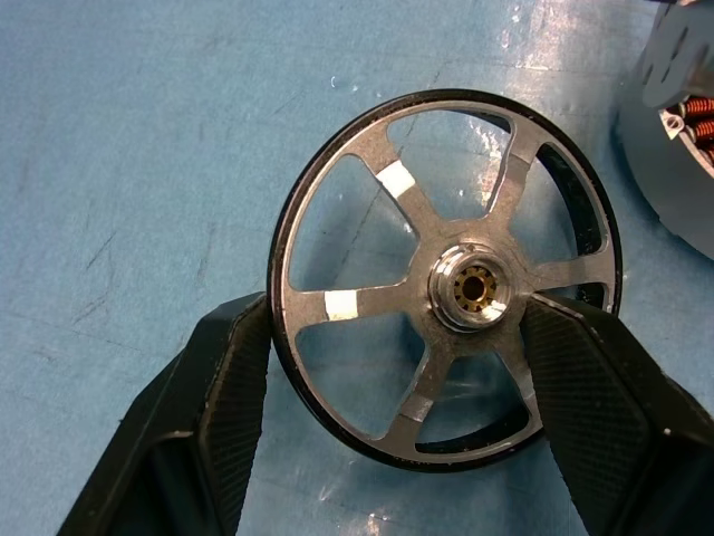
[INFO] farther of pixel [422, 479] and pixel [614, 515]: pixel [422, 479]
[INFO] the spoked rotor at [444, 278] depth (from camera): 9 cm
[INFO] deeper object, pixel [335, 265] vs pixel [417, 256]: pixel [335, 265]
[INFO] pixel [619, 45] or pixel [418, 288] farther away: pixel [619, 45]
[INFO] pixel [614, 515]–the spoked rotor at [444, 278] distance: 5 cm
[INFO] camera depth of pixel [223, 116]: 15 cm
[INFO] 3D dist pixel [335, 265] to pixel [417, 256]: 4 cm
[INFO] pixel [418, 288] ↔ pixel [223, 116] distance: 10 cm
